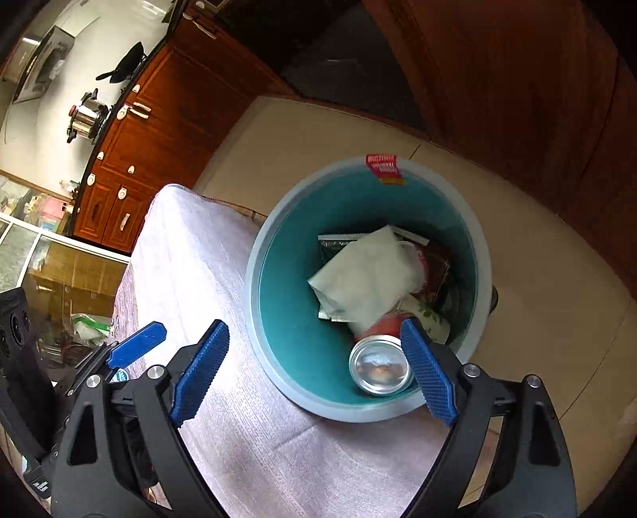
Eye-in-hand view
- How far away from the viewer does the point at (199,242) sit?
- 0.313 meters
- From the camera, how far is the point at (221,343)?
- 0.102 meters
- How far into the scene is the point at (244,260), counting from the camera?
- 0.374 meters
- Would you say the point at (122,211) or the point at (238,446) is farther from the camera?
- the point at (122,211)
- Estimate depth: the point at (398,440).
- 0.205 meters
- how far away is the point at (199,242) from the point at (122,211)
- 1.246 meters
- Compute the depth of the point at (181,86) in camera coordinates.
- 0.885 meters
